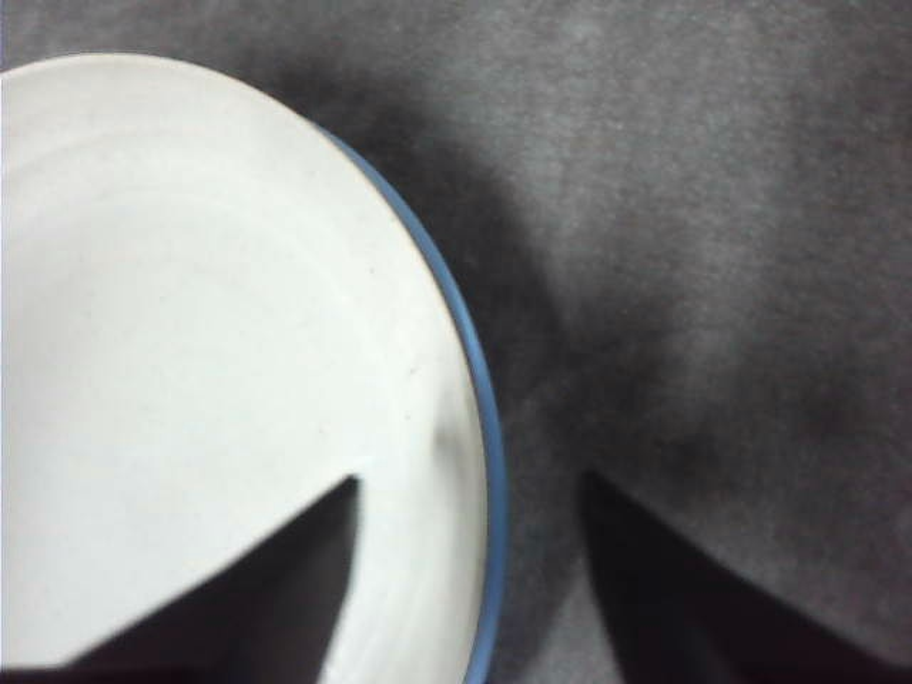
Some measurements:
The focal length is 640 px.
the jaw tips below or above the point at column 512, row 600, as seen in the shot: Above.
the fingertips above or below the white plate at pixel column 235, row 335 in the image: Below.
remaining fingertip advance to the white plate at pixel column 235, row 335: 1.9 inches.
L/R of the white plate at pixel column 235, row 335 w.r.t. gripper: Left.
